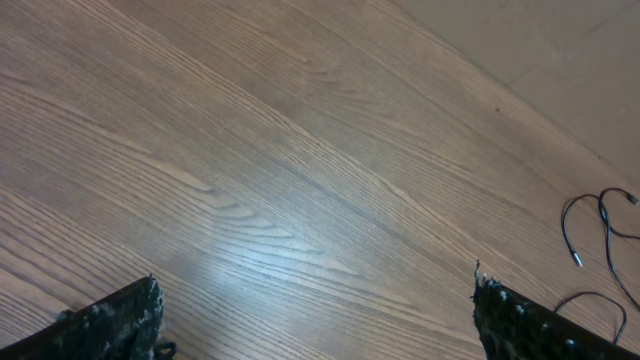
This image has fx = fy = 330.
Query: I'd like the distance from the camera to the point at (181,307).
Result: I'd estimate 40.5 cm.
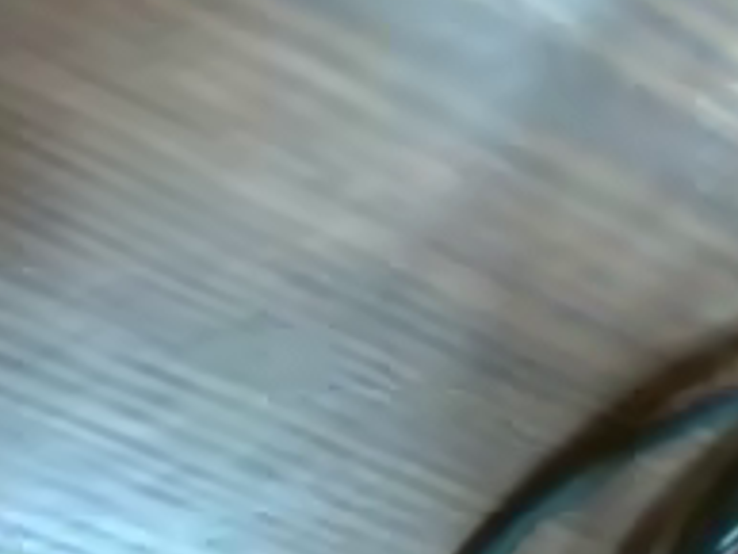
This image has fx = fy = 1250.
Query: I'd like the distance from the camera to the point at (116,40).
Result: I'd estimate 12.6 cm.
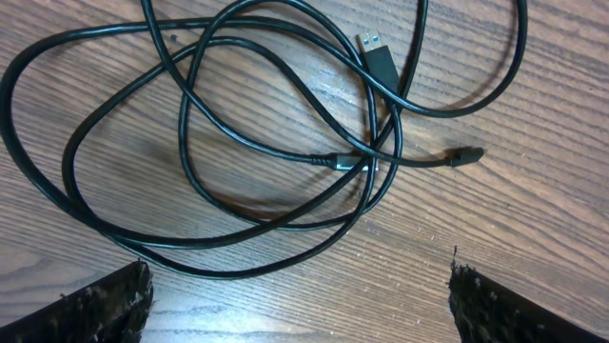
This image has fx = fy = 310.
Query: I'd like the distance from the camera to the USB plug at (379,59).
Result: I'd estimate 18.8 cm.
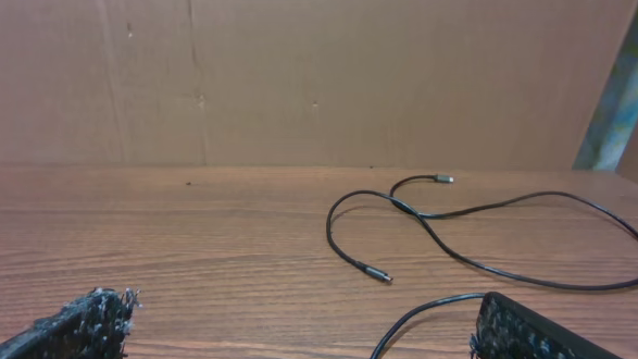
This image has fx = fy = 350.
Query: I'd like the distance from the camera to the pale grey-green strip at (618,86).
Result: I'd estimate 58.8 cm.
